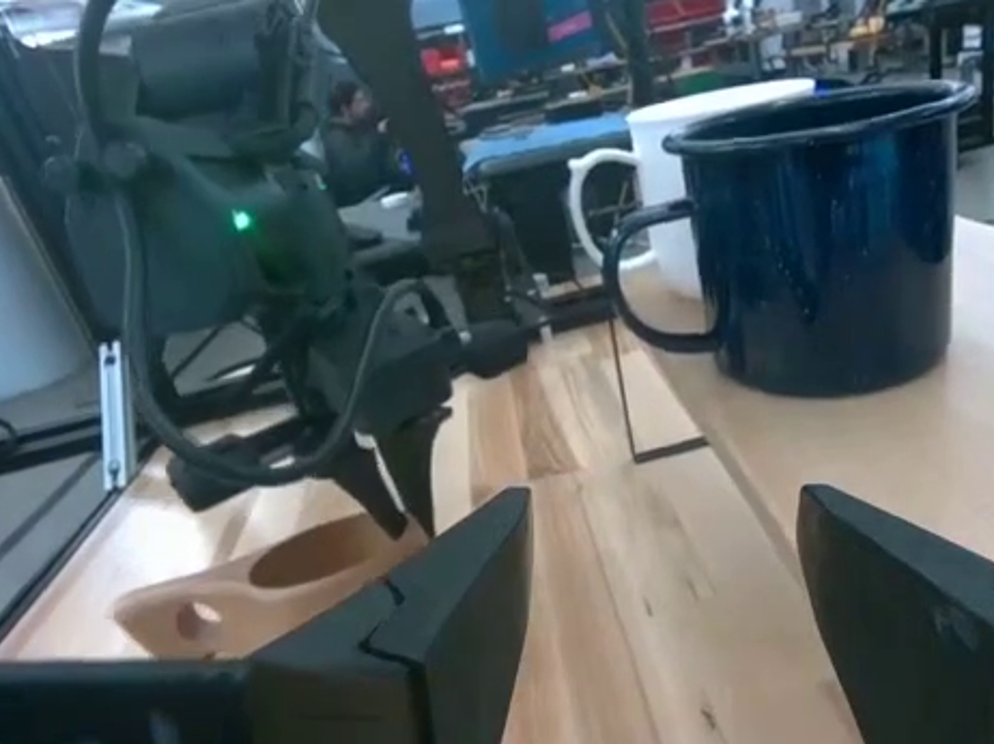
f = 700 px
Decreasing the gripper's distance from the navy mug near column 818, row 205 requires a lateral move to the right.
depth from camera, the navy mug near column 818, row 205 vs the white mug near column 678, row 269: closer
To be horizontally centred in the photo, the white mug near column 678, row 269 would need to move left.
